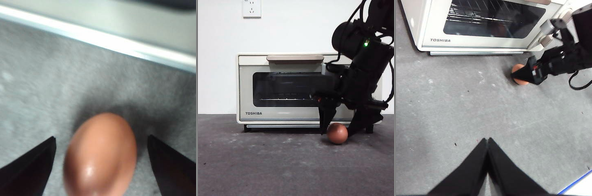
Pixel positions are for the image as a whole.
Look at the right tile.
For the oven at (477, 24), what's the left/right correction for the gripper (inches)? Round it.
Left 1 in
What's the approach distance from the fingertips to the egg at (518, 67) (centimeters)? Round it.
Approximately 36 cm
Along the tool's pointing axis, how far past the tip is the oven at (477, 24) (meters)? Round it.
Approximately 0.29 m
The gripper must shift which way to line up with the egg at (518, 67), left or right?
Right
